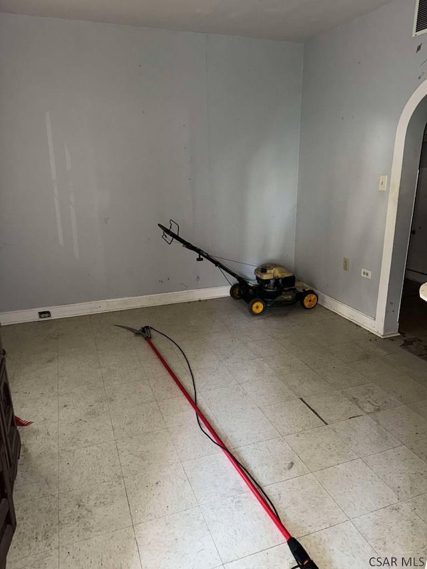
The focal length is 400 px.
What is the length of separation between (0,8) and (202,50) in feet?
5.29

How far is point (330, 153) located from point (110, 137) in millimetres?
2008

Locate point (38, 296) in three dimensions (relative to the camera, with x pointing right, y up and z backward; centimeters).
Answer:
(-161, -11, -365)

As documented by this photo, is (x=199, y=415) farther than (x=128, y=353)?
No

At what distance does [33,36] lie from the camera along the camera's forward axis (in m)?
3.13

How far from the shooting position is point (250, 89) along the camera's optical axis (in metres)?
3.79

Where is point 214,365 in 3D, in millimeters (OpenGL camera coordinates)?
(7, -589, -2863)

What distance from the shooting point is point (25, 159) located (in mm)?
3338

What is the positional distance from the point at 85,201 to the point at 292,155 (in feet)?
6.99

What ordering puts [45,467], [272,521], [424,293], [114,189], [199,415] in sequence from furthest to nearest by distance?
[114,189] → [199,415] → [45,467] → [272,521] → [424,293]

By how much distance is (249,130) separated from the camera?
3.89 metres

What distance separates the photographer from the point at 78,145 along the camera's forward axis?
3.46 meters

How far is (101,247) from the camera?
3.73 m

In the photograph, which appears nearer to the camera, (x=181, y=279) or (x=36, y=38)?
(x=36, y=38)

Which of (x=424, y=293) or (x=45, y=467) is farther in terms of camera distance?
(x=45, y=467)

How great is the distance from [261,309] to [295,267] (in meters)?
0.90

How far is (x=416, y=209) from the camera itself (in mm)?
4500

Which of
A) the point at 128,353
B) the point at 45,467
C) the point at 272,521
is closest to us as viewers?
the point at 272,521

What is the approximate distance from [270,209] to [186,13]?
1.89 m

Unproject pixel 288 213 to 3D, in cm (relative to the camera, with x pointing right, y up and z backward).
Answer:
(81, 76, -426)

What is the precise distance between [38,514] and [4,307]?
93.0 inches

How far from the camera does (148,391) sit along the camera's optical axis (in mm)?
2553

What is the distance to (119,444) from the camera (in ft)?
6.79
